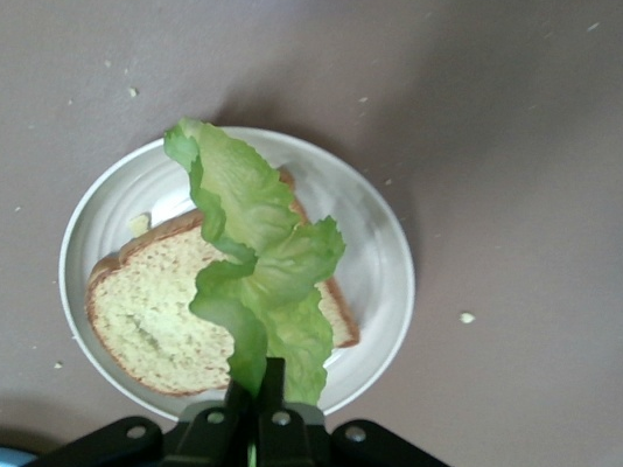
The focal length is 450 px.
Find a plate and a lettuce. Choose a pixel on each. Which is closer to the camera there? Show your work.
Plate: pixel (145, 182), depth ≈ 24.9 cm
Lettuce: pixel (259, 293), depth ≈ 17.3 cm
Comparison: 17.3 < 24.9
Closer to the camera: lettuce
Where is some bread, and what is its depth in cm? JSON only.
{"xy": [170, 349], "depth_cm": 27.7}
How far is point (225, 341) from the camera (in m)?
0.27
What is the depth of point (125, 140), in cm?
25.0
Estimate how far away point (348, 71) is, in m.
0.23
